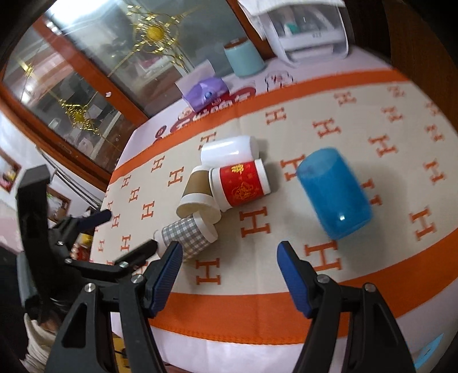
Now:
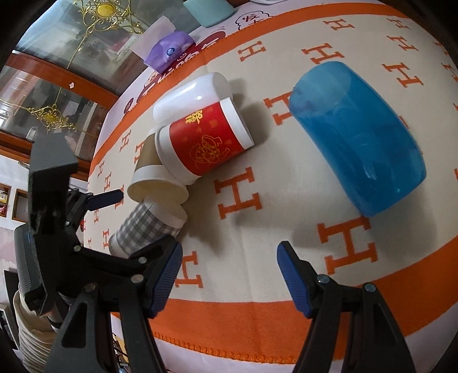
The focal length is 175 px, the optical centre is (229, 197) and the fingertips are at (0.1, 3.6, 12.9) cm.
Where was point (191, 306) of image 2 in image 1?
[206, 299]
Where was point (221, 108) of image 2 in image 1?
[255, 166]
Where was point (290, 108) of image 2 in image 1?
[296, 170]
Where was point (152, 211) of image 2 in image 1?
[198, 226]
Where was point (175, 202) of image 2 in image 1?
[210, 222]
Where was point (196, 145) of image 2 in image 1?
[237, 187]
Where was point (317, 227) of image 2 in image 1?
[304, 246]
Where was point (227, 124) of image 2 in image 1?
[258, 177]
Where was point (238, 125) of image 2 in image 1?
[264, 179]
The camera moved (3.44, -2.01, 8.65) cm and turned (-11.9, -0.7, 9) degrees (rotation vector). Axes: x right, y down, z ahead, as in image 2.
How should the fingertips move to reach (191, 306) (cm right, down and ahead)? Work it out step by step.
In image 1: (206, 299)
Lens distortion: significant, but it mostly cancels in the depth
With the camera's turn undone = (206, 299) rotated by (11.9, 0.7, -9) degrees = (222, 257)
Parallax in y = 257 - 306 = -49 px
Pixels from centre = 257 - 197 = 60 px
Depth = (focal length * move down - pixels from centre * move ahead) / parallax = (175 * (-2.01) - 60 * 8.65) / (-49) = (-351.75 - 519) / (-49) = -870.75 / (-49) = 17.8 cm
Right of the camera ~ -4.6 cm
Down from the camera ~ 13.1 cm
Offset = (right, down, depth) - fingertips = (-4.6, 13.1, 17.8) - (0.1, 3.6, 12.9) = (-4.7, 9.5, 4.9) cm
Between the fingers? no
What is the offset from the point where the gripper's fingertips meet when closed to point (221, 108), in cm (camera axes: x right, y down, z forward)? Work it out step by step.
In image 1: (255, 166)
Lens distortion: too large to triangulate
Depth by eye ~ 13.3 cm
Right of the camera ~ -0.7 cm
Down from the camera ~ -7.4 cm
Offset = (right, down, depth) - fingertips = (-0.7, -7.4, 13.3) - (0.1, 3.6, 12.9) = (-0.8, -11.0, 0.4) cm
Between the fingers? no
